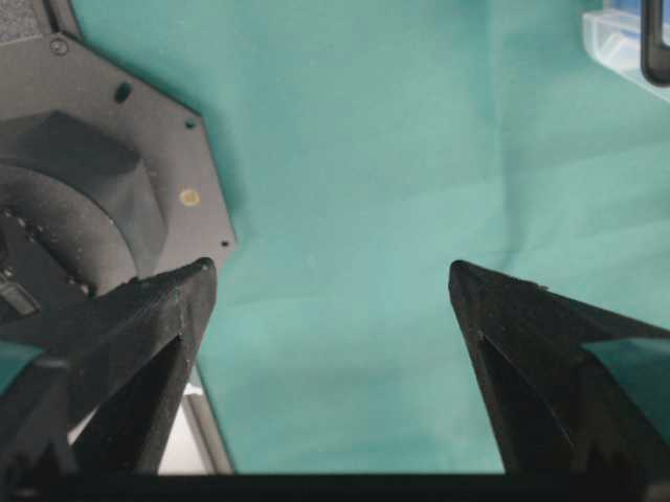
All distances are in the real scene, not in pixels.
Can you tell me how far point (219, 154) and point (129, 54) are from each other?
0.077 metres

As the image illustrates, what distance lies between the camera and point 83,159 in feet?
1.291

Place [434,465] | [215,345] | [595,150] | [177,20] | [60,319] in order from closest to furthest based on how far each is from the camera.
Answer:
[60,319] → [177,20] → [595,150] → [215,345] → [434,465]

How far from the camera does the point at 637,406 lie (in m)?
0.087

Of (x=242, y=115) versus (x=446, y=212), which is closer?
(x=242, y=115)

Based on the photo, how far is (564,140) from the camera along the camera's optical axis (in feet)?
1.408

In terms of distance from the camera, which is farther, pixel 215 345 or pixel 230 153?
pixel 215 345

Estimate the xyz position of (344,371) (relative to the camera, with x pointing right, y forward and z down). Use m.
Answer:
(0.016, 0.502, 0.095)

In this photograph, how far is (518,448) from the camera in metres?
0.124

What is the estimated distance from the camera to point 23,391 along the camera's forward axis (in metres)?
0.090

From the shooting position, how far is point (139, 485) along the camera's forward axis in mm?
81

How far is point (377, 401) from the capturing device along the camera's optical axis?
51.7 cm

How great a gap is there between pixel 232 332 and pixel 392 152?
0.562 feet

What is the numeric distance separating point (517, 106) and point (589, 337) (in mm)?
337

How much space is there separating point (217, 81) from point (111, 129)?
0.068 m

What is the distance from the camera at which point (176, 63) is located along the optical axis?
0.384 m

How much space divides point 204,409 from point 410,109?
0.270m

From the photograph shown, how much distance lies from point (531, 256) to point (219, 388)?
247 mm

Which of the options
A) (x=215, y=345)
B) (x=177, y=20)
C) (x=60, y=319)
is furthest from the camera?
(x=215, y=345)

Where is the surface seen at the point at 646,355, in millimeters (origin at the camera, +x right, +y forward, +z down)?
(46, 95, 16)

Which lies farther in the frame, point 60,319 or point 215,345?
point 215,345

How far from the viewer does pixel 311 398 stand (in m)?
0.511

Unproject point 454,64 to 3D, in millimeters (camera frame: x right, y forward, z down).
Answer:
(78, 399, -109)
